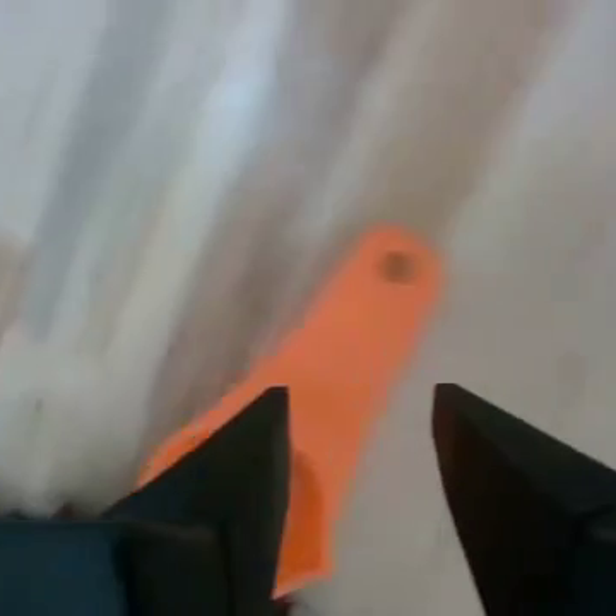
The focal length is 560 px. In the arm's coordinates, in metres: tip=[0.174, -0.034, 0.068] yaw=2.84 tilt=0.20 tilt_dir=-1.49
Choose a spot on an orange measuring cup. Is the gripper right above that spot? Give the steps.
Orange measuring cup: pixel (331, 385)
Where the gripper would land: (358, 343)
Offset right in the image ~ -0.008 m
Offset up in the image ~ -0.013 m
Image right, in the arm's axes = (cos(yaw), sin(yaw)) = (cos(2.84), sin(2.84)) = (-0.955, 0.297)
Image up, in the arm's axes = (-sin(yaw), cos(yaw)) = (-0.297, -0.955)
Move = offset right * image right + offset up * image up = -0.008 * (-0.955, 0.297) + (-0.013) * (-0.297, -0.955) = (0.012, 0.010) m
Target = tip + move = (0.174, -0.034) + (0.012, 0.010) = (0.186, -0.024) m
Length of the move = sqrt(0.012**2 + 0.010**2) = 0.016 m
Lined up (within 0.02 m)? 0.016 < 0.02, so yes
